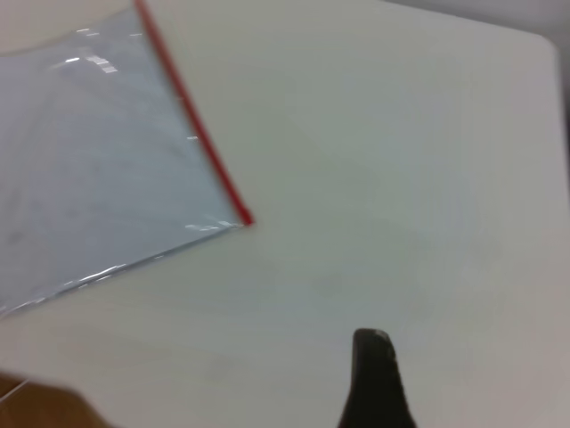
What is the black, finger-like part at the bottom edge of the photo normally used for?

It appears to be part of a gripper, which is normally used for grasping and holding objects.

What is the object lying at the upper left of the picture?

A plastic bag or sleeve

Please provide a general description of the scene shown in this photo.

The photo looks down on a plain, pale surface with a rounded corner at the upper right. A glossy, greyish plastic item with a red strip along one edge lies at the left. A dark, finger-like shape enters from the bottom edge, and a brown-orange object is partly visible in the lower left corner.

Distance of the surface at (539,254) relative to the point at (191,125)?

Approx. 393 mm.

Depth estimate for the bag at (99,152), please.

Approx. 574 mm.

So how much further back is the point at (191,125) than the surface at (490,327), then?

Approx. 97 mm.

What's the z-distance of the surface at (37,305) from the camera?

Approx. 479 mm.

